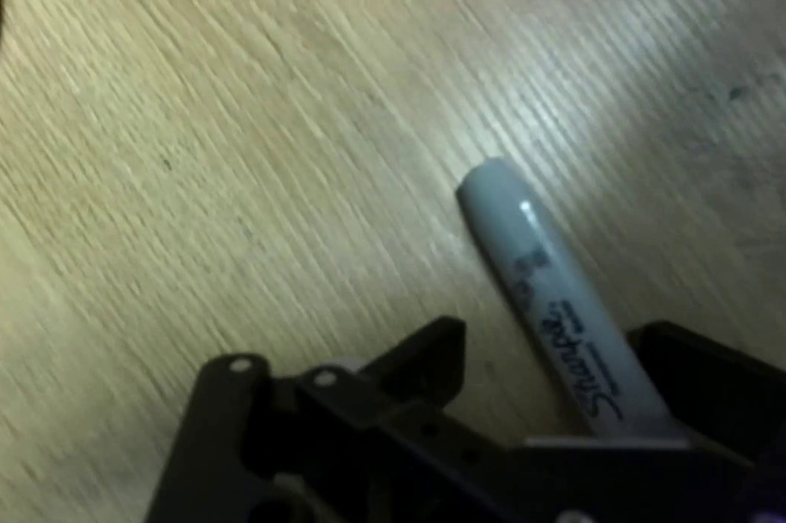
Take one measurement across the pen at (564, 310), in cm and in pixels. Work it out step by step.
True span ≈ 2.0 cm
Edges: (530, 332), (596, 291)
Span in pixels = √((596 − 530)² + (332 − 291)²) = 78 px
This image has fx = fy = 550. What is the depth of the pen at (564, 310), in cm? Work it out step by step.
Distance from the camera = focal length × true span / span in pixels = 550 × 2.0 / 78 = 14.1 cm
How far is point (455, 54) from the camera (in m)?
0.154
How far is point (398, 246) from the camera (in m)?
0.152
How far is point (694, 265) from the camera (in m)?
0.151
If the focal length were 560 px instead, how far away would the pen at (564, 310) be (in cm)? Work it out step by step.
Distance from the camera = focal length × true span / span in pixels = 560 × 2.0 / 78 = 14.4 cm
